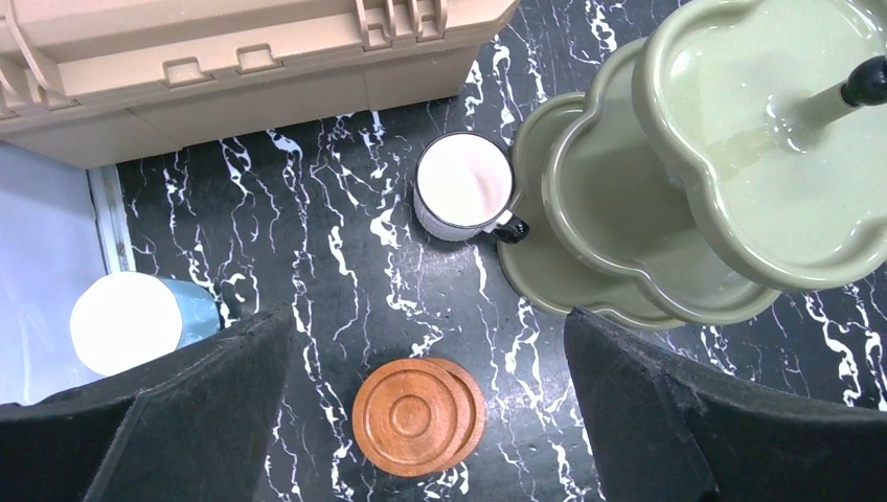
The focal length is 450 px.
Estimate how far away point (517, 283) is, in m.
0.476
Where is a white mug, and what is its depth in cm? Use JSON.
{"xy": [463, 188], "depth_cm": 39.7}
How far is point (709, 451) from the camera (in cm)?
7.1
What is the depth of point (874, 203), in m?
0.259
